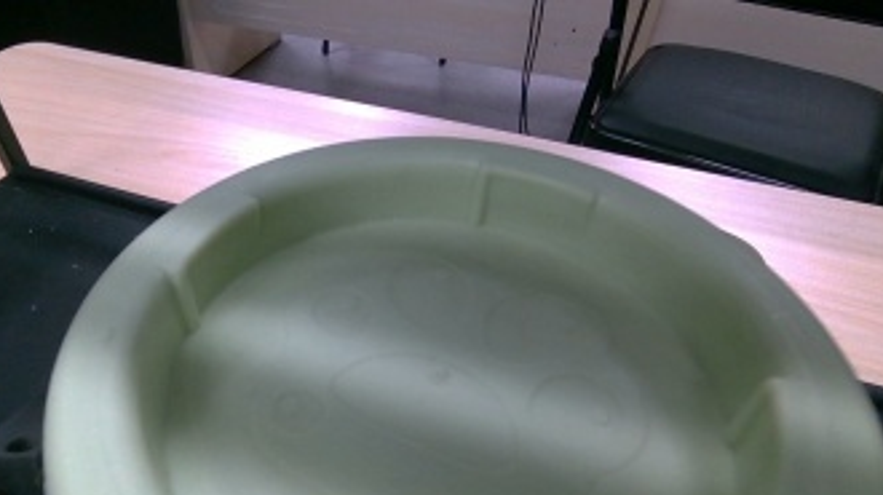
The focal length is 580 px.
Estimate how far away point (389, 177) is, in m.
0.117
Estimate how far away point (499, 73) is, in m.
1.797
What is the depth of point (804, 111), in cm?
87.5
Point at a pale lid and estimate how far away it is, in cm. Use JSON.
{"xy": [464, 402], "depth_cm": 8.8}
